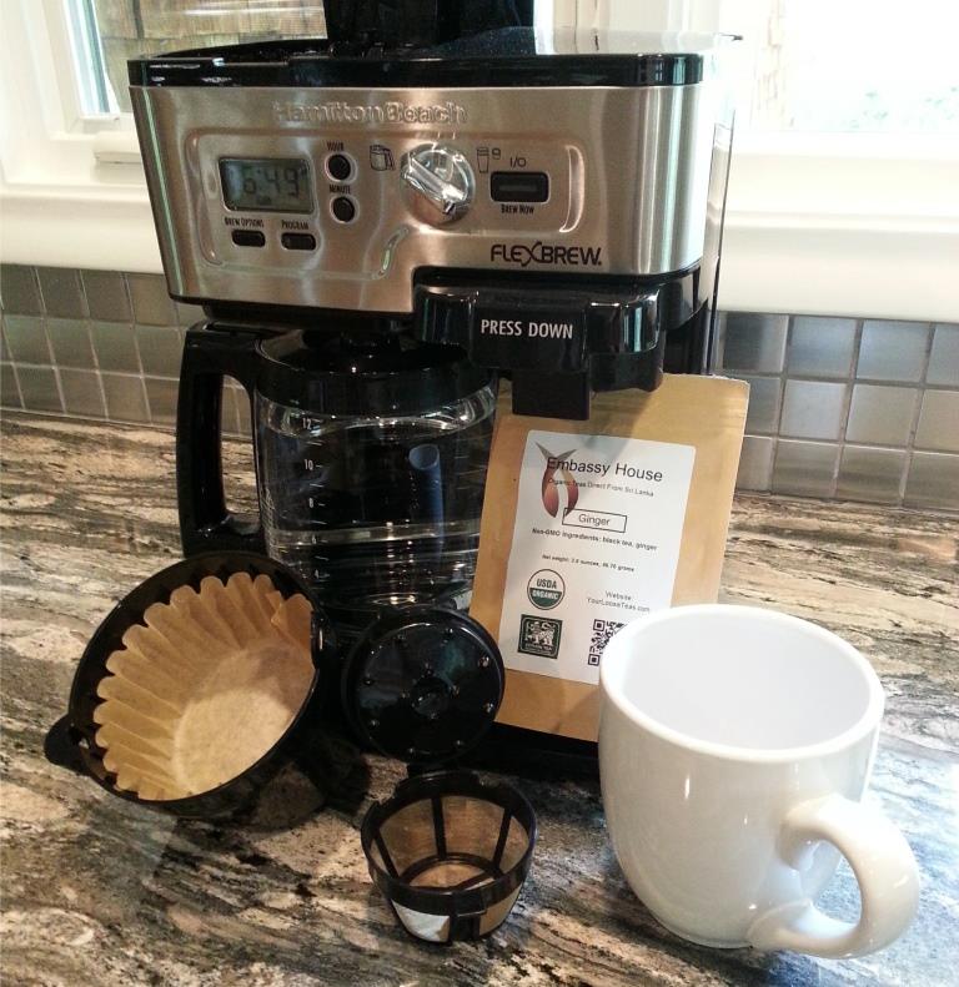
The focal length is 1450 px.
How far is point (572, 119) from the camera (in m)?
0.506
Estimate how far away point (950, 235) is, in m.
0.754
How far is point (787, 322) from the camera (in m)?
0.811
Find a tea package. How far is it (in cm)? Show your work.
Position in the image: (599, 534)
Edge pixels: (497, 719), (694, 377)
Apparent span = √((694 − 497)² + (719 − 377)²) = 395 px
Actual span ≈ 16.3 cm
Depth = focal length × actual span / apparent span = 1450 × 16.3 / 395 = 59.8 cm
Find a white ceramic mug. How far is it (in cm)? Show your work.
Position in the image: (747, 780)
Edge pixels: (664, 610), (834, 955)
Apparent span = √((834 − 664)² + (955 − 610)²) = 385 px
Actual span ≈ 13.5 cm
Depth = focal length × actual span / apparent span = 1450 × 13.5 / 385 = 50.8 cm
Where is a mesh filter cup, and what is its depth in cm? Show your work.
Position in the image: (436, 809)
Edge pixels: (411, 607), (463, 938)
Apparent span = √((463 − 411)² + (938 − 607)²) = 335 px
Actual span ≈ 12.9 cm
Depth = focal length × actual span / apparent span = 1450 × 12.9 / 335 = 55.8 cm
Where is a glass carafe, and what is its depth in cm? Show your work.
Position in the image: (345, 463)
Edge pixels: (182, 381), (477, 530)
Apparent span = √((477 − 182)² + (530 − 381)²) = 330 px
Actual span ≈ 14.5 cm
Depth = focal length × actual span / apparent span = 1450 × 14.5 / 330 = 63.7 cm
